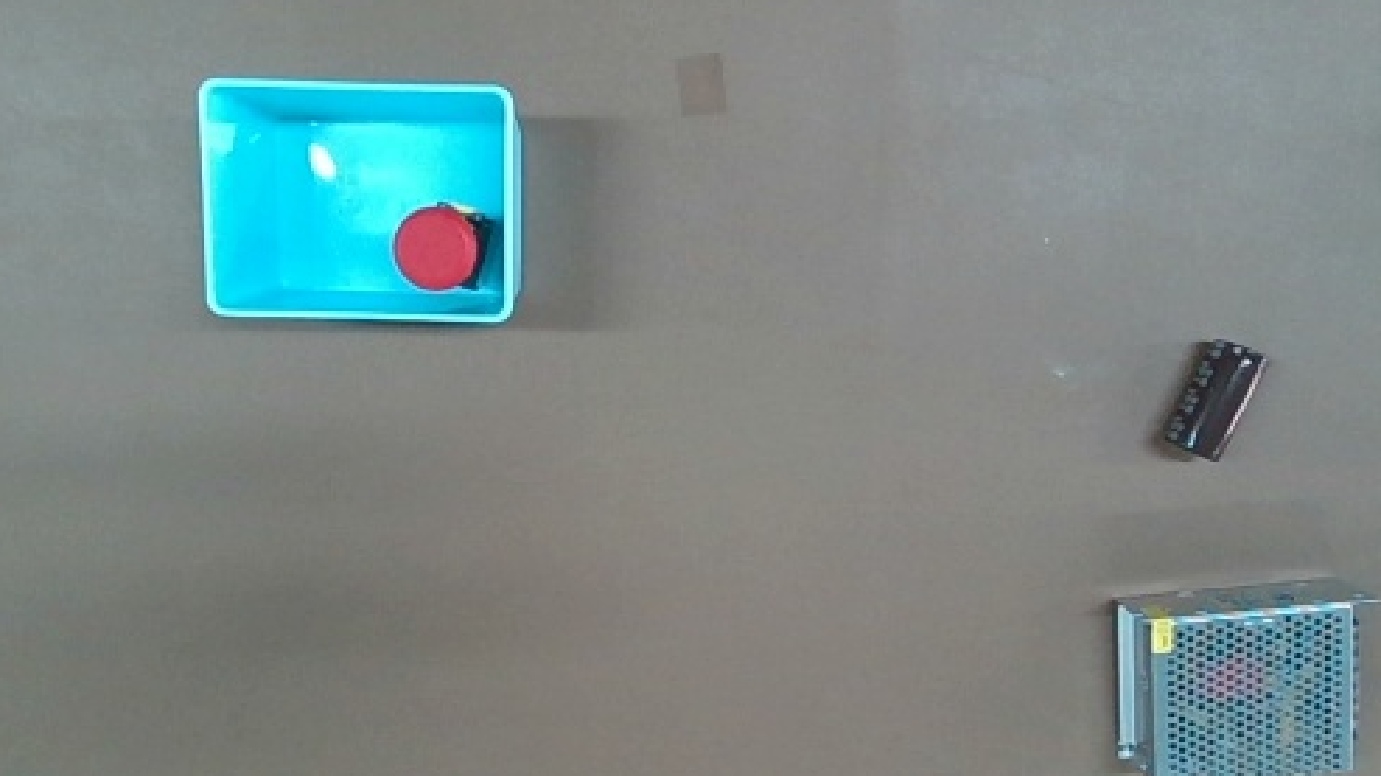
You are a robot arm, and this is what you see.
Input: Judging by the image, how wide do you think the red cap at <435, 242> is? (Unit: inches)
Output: 1.6 in
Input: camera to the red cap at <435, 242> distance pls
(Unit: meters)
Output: 0.495 m
